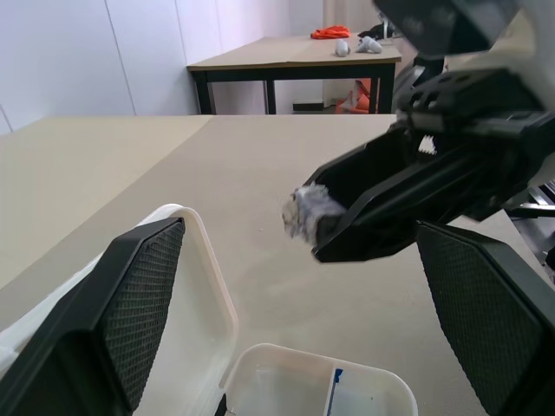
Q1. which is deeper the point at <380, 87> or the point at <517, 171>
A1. The point at <380, 87>

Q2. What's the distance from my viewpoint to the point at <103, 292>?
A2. ~6.2 cm

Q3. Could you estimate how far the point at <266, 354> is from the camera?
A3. ~18.3 cm

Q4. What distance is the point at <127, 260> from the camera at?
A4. ~6.9 cm

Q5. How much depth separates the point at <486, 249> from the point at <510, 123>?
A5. ~3.8 cm

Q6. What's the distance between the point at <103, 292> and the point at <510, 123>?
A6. ~12.6 cm

